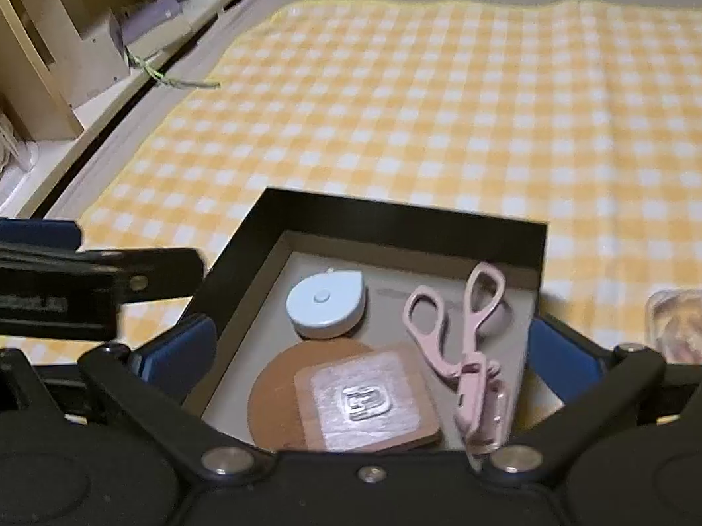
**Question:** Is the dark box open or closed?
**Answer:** The dark box is open at the top.

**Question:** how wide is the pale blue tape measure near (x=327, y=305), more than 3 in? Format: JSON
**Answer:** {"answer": false}

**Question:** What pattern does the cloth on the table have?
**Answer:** Yellow and white checks

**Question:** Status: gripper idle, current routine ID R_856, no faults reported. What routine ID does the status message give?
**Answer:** R_856

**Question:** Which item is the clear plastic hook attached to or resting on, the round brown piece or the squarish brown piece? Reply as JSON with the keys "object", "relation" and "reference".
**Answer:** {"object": "clear plastic hook", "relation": "on", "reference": "squarish brown piece"}

